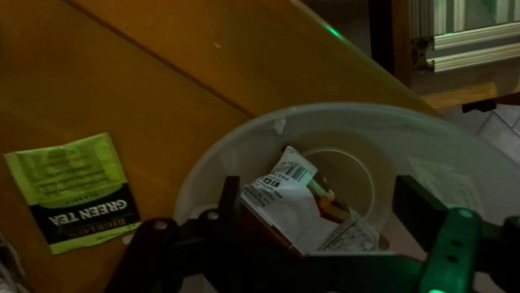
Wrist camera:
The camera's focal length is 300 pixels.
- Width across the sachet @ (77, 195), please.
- around 68 mm
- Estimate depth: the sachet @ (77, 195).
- around 208 mm
